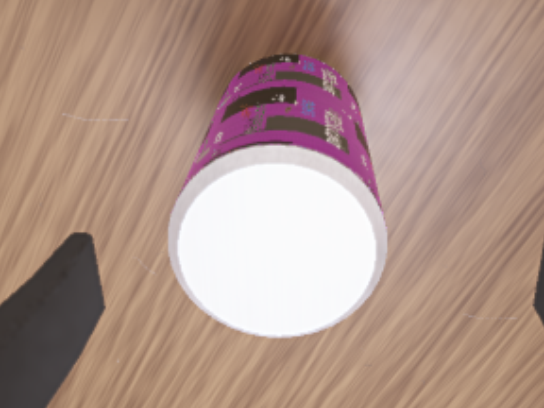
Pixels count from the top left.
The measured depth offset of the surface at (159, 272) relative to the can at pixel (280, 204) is 0.156 m.
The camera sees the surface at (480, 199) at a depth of 0.315 m.
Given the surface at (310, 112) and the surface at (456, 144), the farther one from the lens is the surface at (456, 144).
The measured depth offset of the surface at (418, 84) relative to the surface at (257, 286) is 0.093 m.
